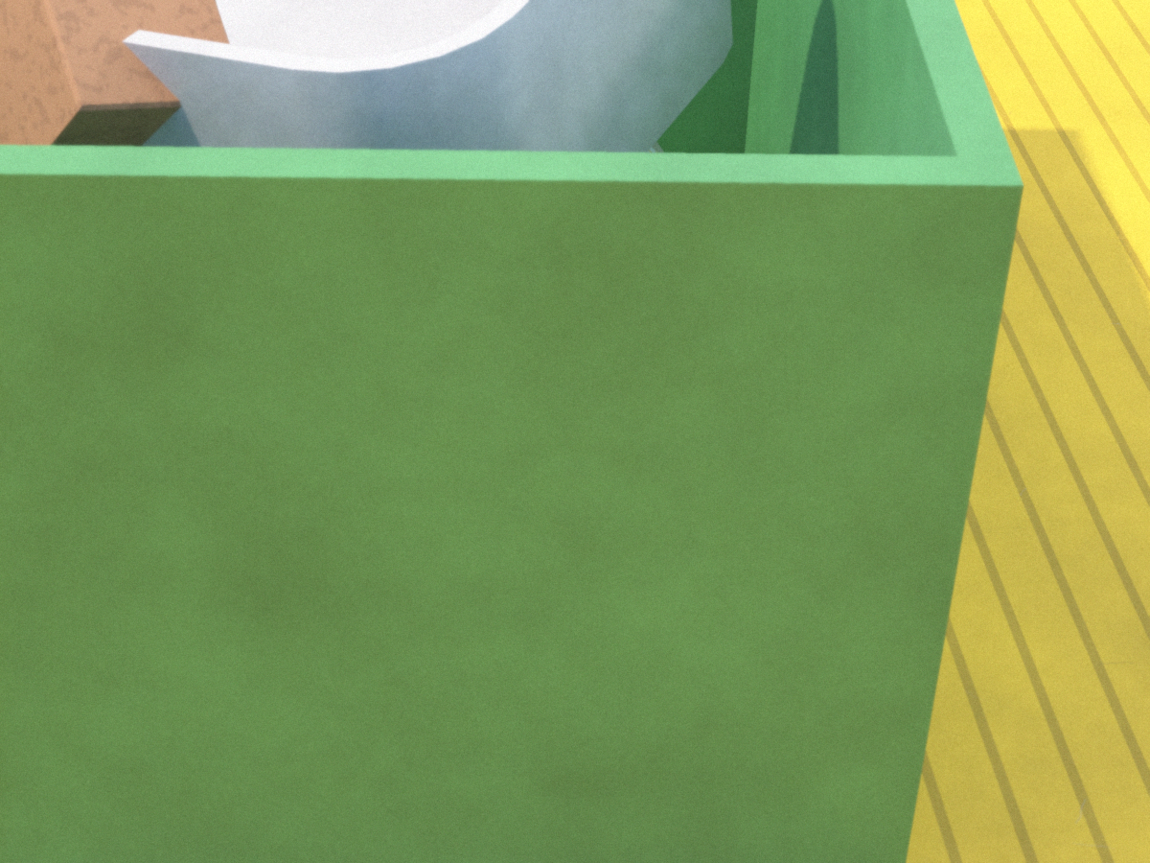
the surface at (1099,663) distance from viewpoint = 0.52m.
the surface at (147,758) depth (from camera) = 0.43m.
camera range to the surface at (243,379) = 0.38m.
